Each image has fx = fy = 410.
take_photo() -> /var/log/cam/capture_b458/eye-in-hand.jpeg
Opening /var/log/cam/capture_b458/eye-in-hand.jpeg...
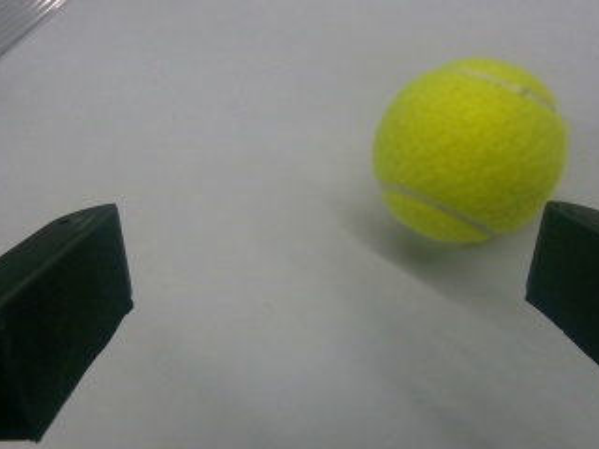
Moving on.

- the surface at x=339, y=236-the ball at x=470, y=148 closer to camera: the ball at x=470, y=148
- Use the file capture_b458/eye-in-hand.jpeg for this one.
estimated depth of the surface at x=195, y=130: 23.8 cm
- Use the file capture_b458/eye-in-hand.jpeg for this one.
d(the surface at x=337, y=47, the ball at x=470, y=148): 14.6 cm
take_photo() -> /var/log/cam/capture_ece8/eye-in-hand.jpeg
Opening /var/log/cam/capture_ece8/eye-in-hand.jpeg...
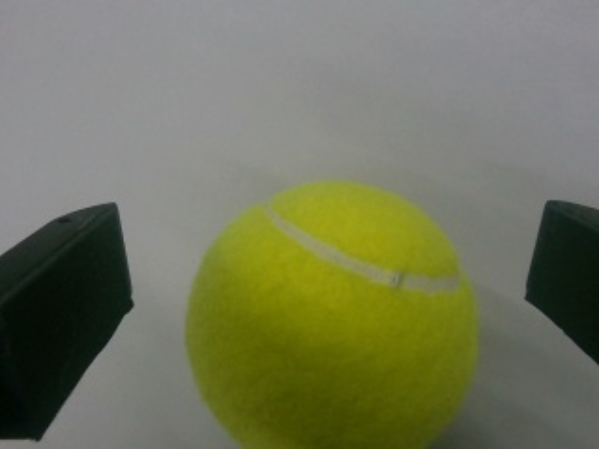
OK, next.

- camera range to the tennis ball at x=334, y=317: 7.0 cm
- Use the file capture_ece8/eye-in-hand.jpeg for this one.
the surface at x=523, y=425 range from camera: 11.2 cm
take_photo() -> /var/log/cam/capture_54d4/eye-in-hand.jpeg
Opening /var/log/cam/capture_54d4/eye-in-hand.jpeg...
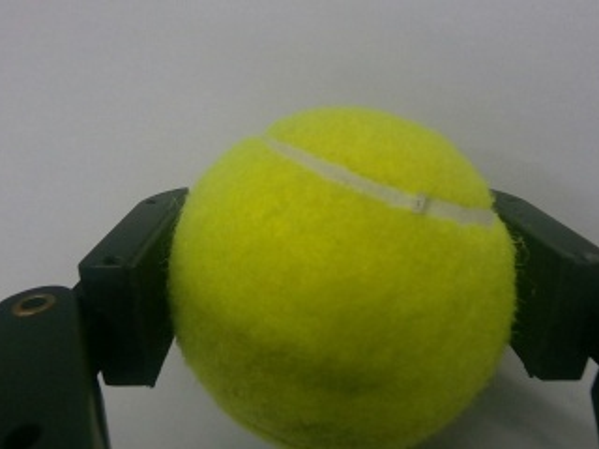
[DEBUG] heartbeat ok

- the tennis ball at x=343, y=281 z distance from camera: 6.2 cm
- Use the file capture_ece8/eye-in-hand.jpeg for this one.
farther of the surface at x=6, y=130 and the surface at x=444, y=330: the surface at x=6, y=130
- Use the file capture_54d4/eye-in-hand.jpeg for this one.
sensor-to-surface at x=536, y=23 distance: 13.6 cm
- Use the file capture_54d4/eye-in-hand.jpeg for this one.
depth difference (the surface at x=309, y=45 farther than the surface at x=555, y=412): 5.1 cm
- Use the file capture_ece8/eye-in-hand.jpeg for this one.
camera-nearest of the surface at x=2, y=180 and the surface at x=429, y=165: the surface at x=429, y=165
